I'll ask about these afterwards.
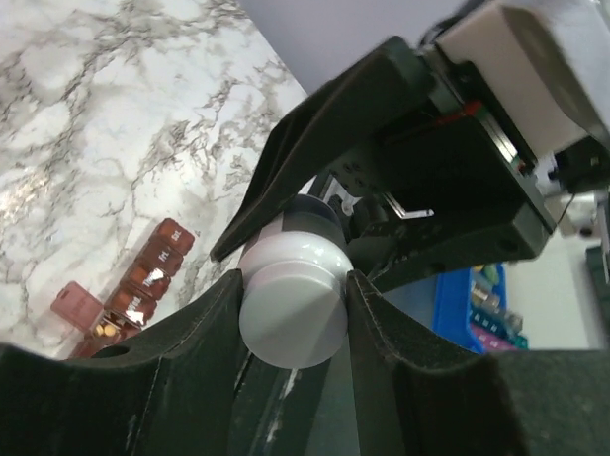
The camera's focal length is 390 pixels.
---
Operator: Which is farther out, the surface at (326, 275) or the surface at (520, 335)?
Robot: the surface at (520, 335)
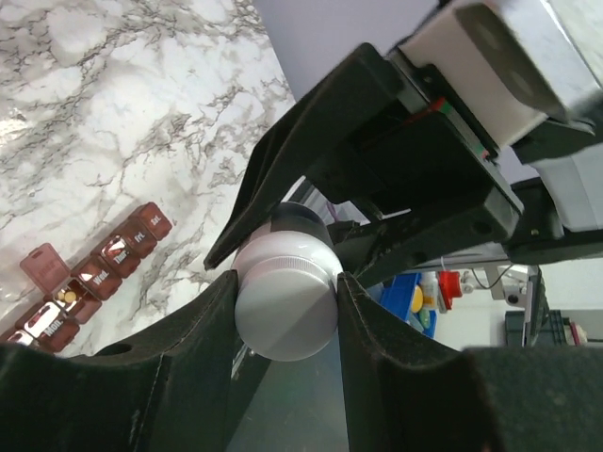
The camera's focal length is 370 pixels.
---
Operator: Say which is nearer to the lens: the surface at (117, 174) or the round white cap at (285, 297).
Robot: the round white cap at (285, 297)
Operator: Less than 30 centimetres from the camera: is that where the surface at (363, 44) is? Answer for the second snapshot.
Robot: yes
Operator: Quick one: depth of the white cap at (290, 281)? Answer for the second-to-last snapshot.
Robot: ~13 centimetres
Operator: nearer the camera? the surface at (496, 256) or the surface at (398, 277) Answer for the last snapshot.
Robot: the surface at (496, 256)
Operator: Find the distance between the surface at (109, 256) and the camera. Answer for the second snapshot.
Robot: ~36 centimetres
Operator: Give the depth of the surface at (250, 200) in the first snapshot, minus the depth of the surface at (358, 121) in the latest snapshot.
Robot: 5 centimetres
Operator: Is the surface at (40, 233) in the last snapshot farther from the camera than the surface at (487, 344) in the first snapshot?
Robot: no
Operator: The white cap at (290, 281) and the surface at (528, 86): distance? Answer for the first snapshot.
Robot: ~10 centimetres
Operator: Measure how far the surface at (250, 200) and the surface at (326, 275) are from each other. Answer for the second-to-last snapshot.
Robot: ~7 centimetres
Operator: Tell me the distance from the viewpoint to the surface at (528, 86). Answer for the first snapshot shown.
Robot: ~12 centimetres
